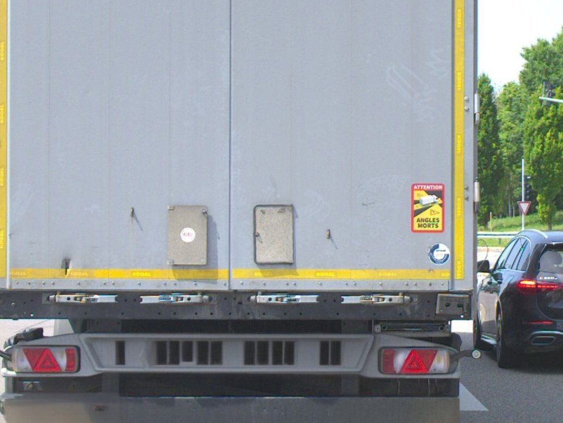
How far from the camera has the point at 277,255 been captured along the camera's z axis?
988 centimetres

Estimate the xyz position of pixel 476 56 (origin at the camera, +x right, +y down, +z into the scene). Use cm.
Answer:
(98, -78, 966)

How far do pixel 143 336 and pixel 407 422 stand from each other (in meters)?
2.14

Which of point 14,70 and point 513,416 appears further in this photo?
point 513,416

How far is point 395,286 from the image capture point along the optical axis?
378 inches

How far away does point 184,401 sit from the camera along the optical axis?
10694 millimetres

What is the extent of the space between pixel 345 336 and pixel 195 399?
5.83ft

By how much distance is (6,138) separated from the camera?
9748mm

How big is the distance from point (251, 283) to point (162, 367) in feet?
2.26

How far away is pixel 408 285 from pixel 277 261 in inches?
27.6

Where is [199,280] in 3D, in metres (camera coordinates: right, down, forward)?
(-0.41, 0.35, 9.64)

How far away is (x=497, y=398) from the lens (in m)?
16.7

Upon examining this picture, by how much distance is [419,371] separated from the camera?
979cm

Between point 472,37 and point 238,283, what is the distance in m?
1.71

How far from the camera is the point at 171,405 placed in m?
10.6

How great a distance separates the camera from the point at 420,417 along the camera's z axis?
9761mm

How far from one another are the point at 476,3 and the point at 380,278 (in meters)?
1.46

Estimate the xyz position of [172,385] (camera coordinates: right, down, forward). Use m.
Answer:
(-0.59, 0.94, 10.35)

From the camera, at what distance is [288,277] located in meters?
9.67
